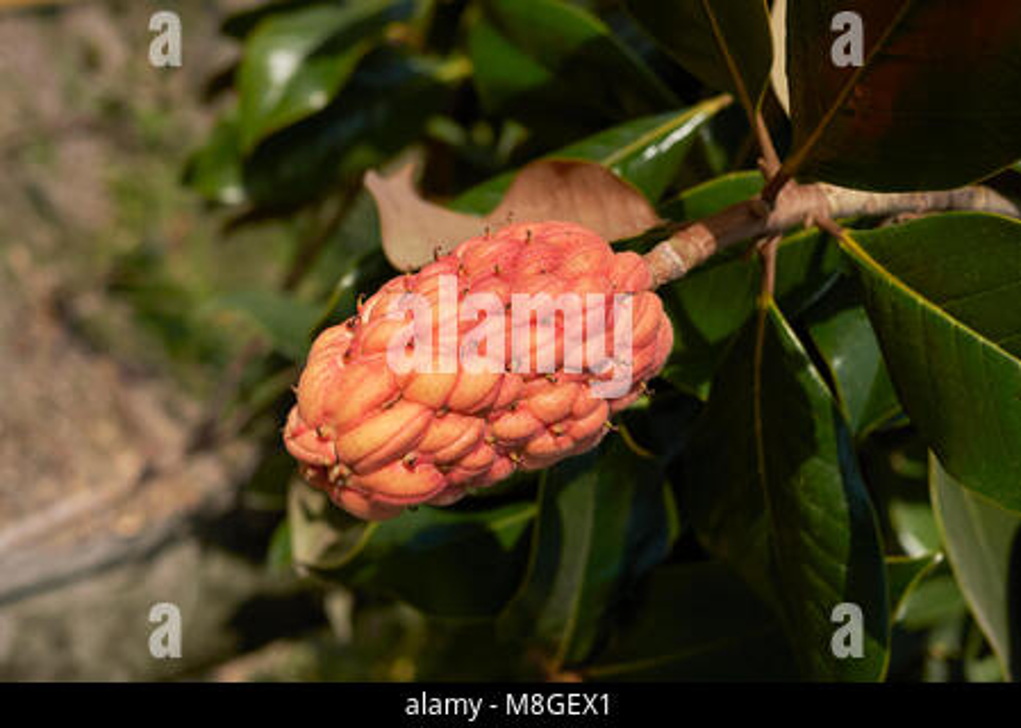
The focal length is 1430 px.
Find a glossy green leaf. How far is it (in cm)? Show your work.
Position in the image: (790, 497)
Edges: (744, 328), (849, 679)
Span in pixels = sqrt((849 - 744)^2 + (679 - 328)^2) = 366 px
Real span: about 10.8 cm
Depth = focal length * real span / span in pixels = 1430 * 10.8 / 366 = 42.2 cm
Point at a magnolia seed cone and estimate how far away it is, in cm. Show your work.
Position in the image: (462, 406)
Edges: (303, 465), (649, 283)
Span in pixels = sqrt((649 - 303)^2 + (465 - 283)^2) = 391 px
Real span: about 9.1 cm
Depth = focal length * real span / span in pixels = 1430 * 9.1 / 391 = 33.3 cm
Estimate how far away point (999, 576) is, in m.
0.474
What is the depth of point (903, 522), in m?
0.499
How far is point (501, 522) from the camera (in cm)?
50.2
